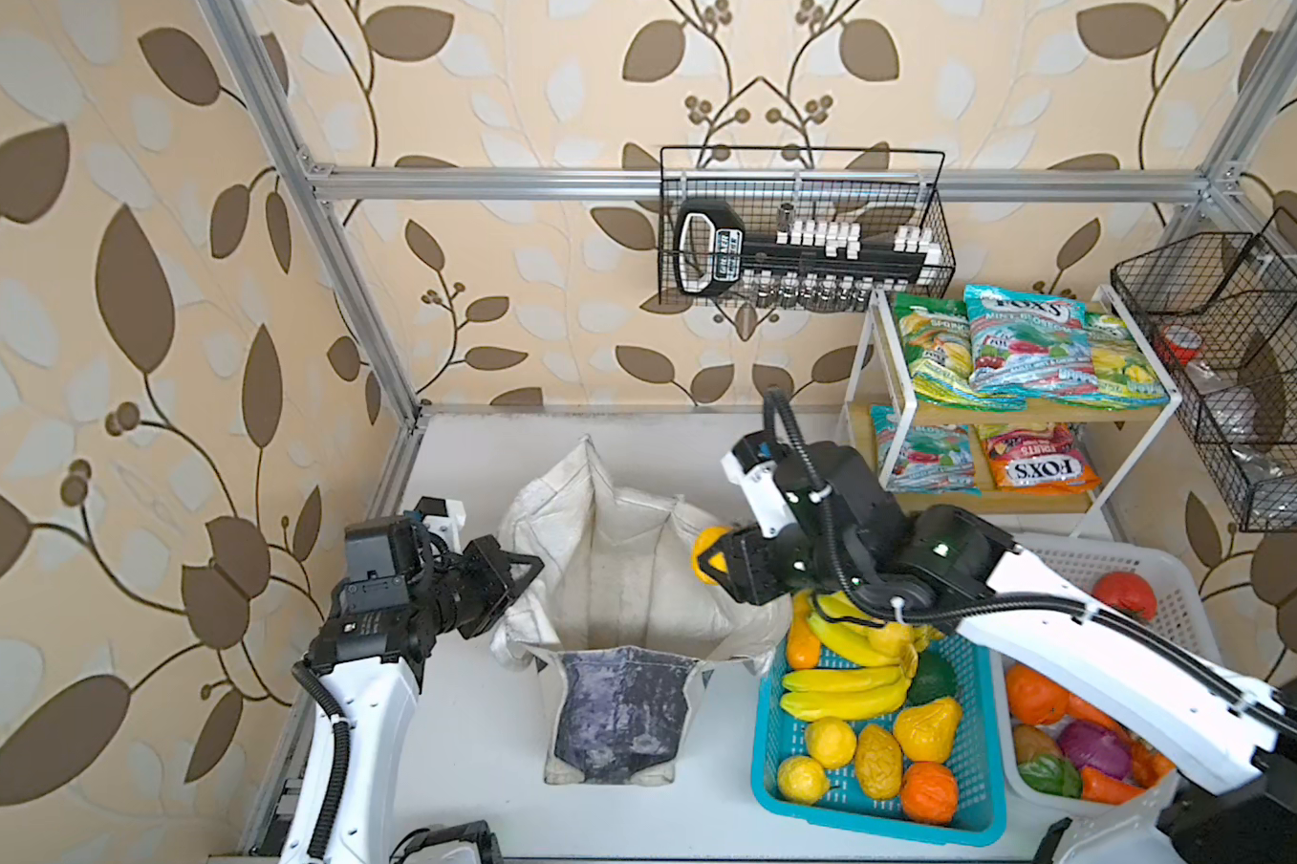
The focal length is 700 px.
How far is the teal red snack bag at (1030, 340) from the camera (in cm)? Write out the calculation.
True span ≈ 13.3 cm
Opposite edges: (970, 340), (1091, 340)
Span in the image = 1091 - 970 = 121 px
Distance from the camera = focal length * true span / span in the image = 700 * 13.3 / 121 = 76.9 cm
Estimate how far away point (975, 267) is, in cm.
105.0
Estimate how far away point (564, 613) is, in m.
0.929
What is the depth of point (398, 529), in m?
0.626
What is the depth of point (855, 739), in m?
0.836
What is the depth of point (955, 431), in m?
0.952
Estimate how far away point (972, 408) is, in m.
0.765
